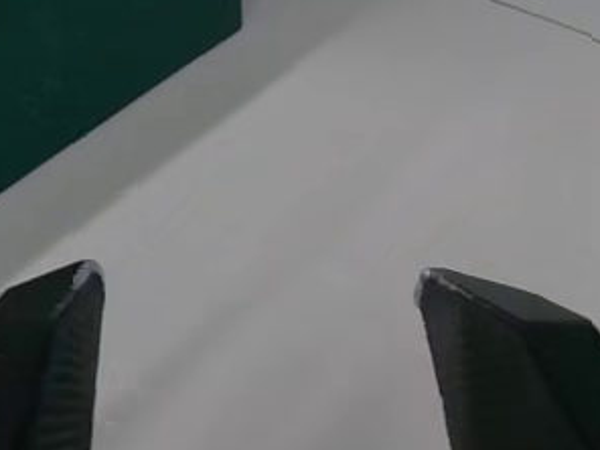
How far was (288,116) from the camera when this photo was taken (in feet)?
0.75

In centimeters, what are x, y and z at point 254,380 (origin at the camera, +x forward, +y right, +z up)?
(16.0, -1.0, -3.1)

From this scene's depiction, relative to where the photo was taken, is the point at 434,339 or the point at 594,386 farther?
the point at 434,339

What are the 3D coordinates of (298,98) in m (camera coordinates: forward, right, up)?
(0.234, -0.001, 0.037)

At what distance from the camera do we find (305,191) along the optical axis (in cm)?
20.8

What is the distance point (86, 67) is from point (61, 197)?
34 millimetres

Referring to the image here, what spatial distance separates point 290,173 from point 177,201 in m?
0.03

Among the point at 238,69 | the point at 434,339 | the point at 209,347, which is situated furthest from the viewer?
the point at 238,69

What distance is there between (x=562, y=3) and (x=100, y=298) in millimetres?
213

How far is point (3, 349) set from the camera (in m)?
0.07

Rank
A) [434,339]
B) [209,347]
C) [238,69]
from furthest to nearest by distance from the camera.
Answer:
[238,69] → [209,347] → [434,339]

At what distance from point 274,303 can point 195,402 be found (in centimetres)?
3.2

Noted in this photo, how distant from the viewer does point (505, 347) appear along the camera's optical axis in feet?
0.26

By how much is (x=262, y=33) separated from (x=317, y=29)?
0.02 m

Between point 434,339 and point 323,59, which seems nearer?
point 434,339

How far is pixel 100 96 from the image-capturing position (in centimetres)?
21.0

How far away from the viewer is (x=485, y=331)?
86 mm

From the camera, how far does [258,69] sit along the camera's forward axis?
23.9cm

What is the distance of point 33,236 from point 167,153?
1.72 inches

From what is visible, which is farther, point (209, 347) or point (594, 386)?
point (209, 347)

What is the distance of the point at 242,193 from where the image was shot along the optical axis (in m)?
0.21

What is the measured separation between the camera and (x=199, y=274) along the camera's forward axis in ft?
0.62

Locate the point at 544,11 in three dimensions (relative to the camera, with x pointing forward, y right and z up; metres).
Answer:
(0.262, 0.077, 0.068)
